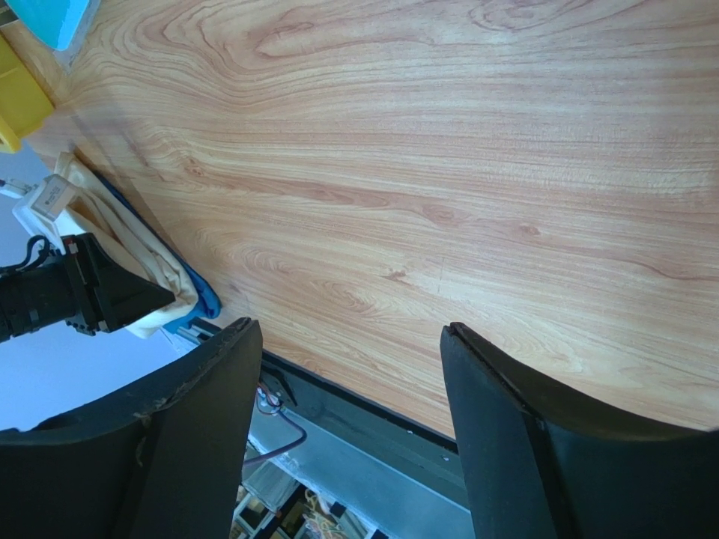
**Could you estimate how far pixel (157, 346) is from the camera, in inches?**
approximately 36.9 inches

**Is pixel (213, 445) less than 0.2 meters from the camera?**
yes

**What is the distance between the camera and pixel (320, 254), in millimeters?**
approximately 365 millimeters

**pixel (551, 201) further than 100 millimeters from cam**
yes

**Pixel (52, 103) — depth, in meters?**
approximately 0.490 meters

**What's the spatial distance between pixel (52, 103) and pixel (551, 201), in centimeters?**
approximately 50.9 centimeters

